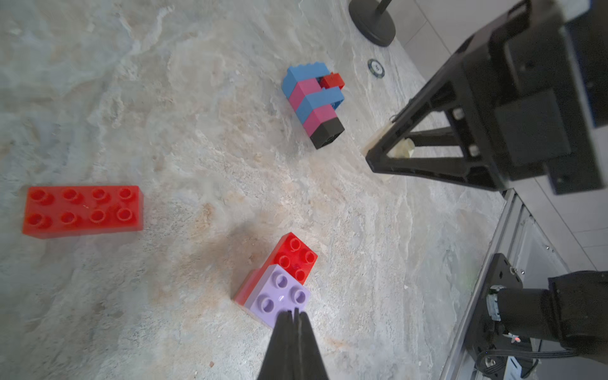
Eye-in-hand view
**What is the true 3D distance from point 106,197 to point 422,293 (cm)? Roughly is fine.**
36 cm

**Which is closer to where the photo was taken from, point 213,199 or point 106,197?**
point 106,197

**closest to cam between point 497,50 and point 422,293?**
point 497,50

**Does the gap between the lens and point 64,316 exceed 30 cm? Write 1 for yes and 0 for no.**
0

